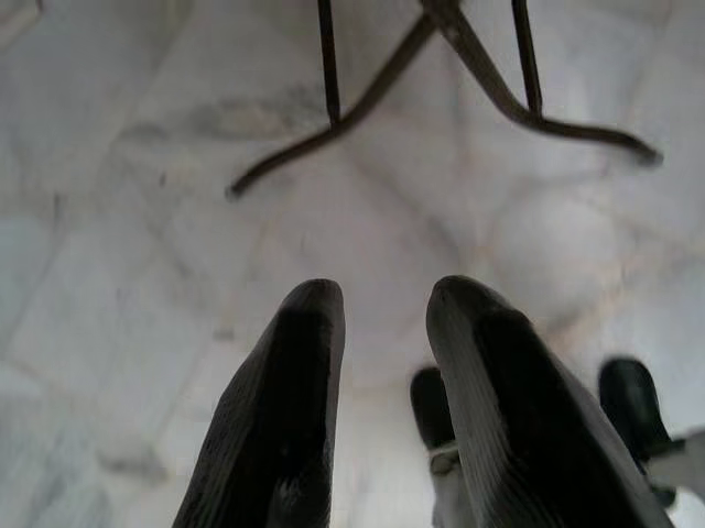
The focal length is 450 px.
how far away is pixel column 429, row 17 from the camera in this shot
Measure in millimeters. ~363 millimeters.
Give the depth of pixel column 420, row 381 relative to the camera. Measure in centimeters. ~64.4 centimeters.
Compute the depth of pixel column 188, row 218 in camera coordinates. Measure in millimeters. ~757 millimeters.
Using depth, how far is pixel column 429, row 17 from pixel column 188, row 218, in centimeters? ~53.7 centimeters.
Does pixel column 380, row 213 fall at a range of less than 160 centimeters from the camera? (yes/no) Yes.
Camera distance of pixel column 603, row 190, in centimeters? ~65.5 centimeters.
